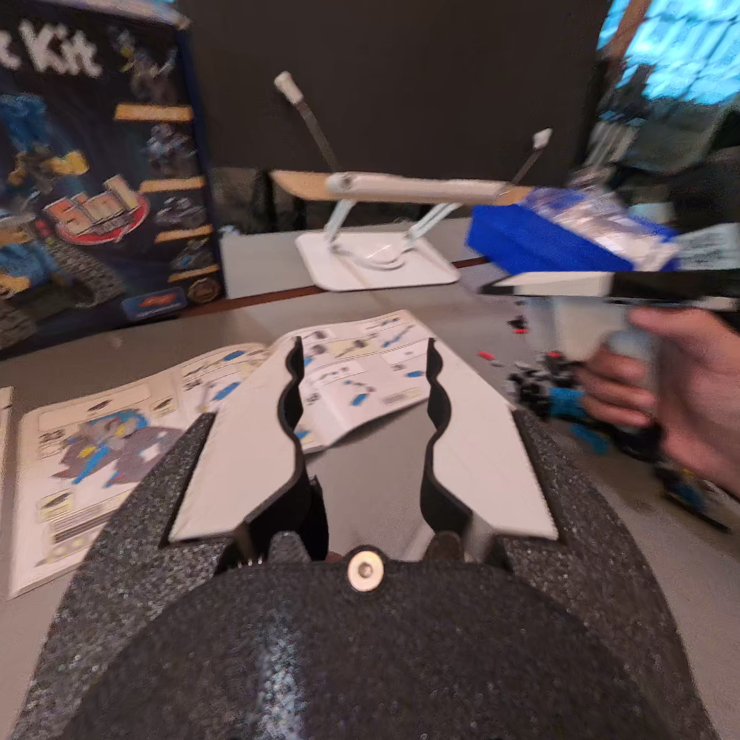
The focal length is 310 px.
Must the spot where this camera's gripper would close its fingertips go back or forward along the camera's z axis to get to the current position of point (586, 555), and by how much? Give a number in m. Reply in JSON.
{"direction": "back", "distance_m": 0.095}

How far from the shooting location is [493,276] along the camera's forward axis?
0.512 meters

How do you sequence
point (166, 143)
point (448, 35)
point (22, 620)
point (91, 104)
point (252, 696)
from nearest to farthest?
point (252, 696) → point (22, 620) → point (91, 104) → point (166, 143) → point (448, 35)

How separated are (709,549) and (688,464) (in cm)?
7.9

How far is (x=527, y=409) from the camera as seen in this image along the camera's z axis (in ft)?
1.037

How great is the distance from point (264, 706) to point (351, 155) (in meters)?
0.366

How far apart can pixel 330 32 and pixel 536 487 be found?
373mm

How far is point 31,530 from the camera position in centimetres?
18.3

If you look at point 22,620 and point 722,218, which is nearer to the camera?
point 22,620

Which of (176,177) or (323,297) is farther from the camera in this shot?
(323,297)

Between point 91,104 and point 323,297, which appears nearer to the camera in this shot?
point 91,104

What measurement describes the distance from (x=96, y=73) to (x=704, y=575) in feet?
1.725

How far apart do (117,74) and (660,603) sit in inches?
13.20

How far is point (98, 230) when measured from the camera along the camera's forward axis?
241 millimetres

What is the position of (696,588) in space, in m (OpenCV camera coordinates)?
(0.230, 0.154, 0.219)

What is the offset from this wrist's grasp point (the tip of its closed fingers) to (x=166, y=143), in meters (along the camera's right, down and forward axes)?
(-0.152, -0.155, 0.079)

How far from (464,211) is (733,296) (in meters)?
2.705

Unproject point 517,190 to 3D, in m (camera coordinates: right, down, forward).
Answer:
(0.185, -0.226, 0.391)

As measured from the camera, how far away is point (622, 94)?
11.647 ft

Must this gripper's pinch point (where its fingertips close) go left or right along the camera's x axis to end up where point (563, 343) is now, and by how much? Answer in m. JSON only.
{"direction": "right", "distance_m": 0.135}

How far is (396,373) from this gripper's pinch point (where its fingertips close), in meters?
0.165

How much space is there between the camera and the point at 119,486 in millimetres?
205

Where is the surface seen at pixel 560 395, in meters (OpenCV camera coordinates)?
(0.199, 0.026, 0.324)

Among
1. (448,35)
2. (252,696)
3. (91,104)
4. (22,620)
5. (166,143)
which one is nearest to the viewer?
(252,696)

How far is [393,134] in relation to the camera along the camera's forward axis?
0.310 m

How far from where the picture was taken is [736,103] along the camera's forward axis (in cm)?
403.1

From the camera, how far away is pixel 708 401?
0.198 m
